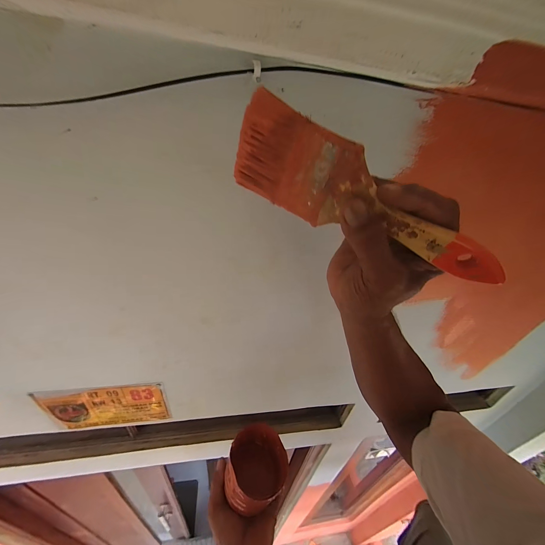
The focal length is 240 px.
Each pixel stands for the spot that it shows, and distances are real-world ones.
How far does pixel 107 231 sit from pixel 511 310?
1.186 meters

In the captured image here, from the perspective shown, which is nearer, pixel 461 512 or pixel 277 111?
pixel 277 111

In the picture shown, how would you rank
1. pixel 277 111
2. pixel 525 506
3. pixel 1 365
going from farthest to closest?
pixel 1 365, pixel 525 506, pixel 277 111

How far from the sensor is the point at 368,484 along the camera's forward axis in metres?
1.851

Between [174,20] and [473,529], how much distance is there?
50.5 cm

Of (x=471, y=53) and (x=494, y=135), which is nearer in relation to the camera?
(x=471, y=53)

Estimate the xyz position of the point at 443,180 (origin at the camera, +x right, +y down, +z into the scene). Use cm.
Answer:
(43.1, -23.1, 59.2)

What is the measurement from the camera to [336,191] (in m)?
0.165

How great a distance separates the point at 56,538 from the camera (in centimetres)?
125.6

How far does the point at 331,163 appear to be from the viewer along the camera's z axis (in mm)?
155

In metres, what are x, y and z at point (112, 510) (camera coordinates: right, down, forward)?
(-0.944, 1.404, 1.391)

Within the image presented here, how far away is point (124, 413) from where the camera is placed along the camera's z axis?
54.8 centimetres

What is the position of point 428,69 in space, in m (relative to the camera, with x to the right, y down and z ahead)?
(0.146, -0.190, 0.220)

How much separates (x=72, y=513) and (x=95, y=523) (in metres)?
0.176

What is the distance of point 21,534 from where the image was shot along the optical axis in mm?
1122

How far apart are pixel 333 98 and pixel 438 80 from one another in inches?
4.23

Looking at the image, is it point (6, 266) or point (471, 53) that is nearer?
point (471, 53)

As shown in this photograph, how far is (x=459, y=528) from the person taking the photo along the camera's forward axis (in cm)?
23.0

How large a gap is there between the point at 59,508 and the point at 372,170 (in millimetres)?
2030

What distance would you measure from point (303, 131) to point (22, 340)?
553 millimetres

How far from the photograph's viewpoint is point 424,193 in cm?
14.9

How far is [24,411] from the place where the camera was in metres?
0.491

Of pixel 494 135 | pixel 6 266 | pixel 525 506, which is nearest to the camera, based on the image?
pixel 525 506
